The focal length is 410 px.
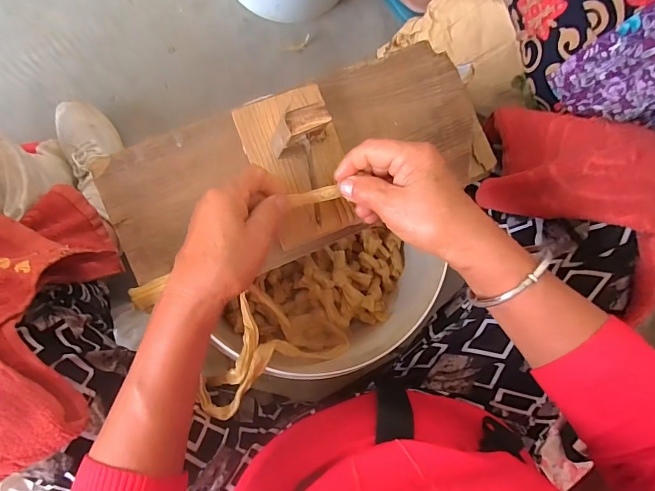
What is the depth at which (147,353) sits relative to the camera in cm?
27.0

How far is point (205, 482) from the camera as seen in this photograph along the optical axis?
37.1 centimetres

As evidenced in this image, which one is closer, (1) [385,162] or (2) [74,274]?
(1) [385,162]

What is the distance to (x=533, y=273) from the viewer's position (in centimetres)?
29.6

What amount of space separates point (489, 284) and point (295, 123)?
0.18 metres

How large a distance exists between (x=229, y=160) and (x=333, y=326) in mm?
245

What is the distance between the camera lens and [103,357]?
35.2 centimetres

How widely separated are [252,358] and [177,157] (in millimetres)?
215

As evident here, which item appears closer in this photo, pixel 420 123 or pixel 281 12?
pixel 420 123

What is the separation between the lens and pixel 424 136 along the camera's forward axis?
44.2cm

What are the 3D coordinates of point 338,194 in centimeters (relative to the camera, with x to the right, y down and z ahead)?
(0.8, -4.3, 35.2)

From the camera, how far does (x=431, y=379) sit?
0.45 meters

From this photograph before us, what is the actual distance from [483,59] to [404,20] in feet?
0.66

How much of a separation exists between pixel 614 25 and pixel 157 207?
47.5 centimetres

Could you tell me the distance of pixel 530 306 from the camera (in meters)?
0.30

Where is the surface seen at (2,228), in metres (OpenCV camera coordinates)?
(-0.325, -0.016, 0.388)

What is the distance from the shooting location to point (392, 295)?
56.5cm

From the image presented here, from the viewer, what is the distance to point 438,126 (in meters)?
0.45

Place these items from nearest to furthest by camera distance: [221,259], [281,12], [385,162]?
1. [221,259]
2. [385,162]
3. [281,12]

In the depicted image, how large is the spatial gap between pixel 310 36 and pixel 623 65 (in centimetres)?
52.7

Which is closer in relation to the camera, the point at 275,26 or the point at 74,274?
the point at 74,274

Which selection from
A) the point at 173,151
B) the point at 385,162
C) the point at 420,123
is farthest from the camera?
the point at 420,123

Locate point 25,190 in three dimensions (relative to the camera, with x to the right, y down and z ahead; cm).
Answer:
(-35.1, -6.4, 45.5)
